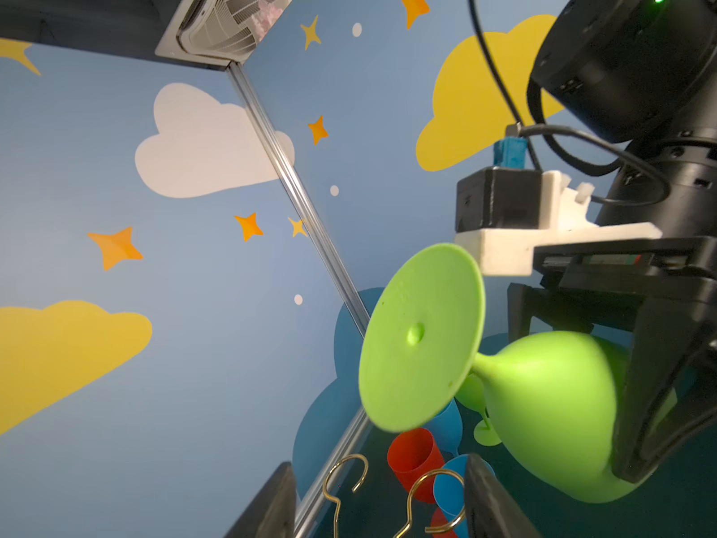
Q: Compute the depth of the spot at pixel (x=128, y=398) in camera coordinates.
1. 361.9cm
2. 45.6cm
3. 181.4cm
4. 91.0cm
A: 2.
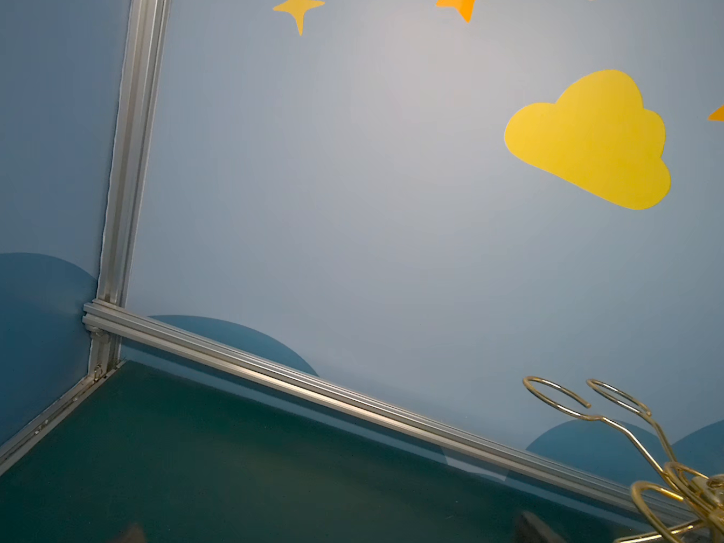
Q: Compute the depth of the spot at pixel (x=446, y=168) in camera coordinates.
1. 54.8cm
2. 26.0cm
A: 1.
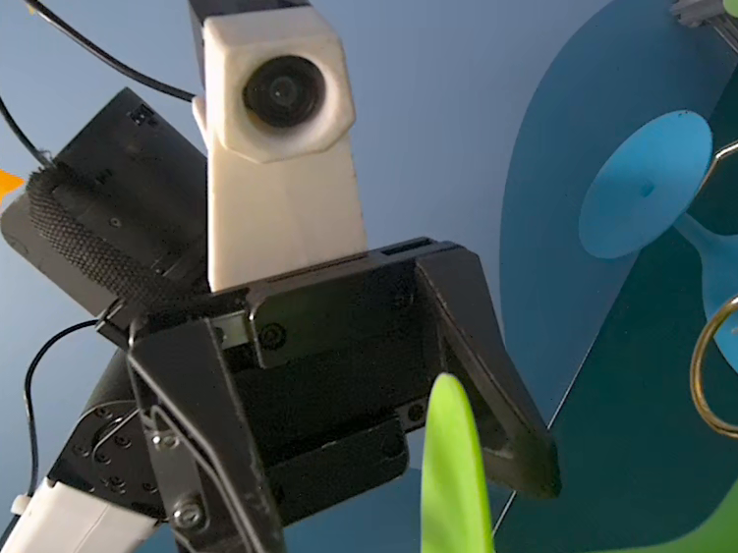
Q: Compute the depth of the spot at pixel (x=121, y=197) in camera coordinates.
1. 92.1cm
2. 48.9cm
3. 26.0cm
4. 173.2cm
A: 3.
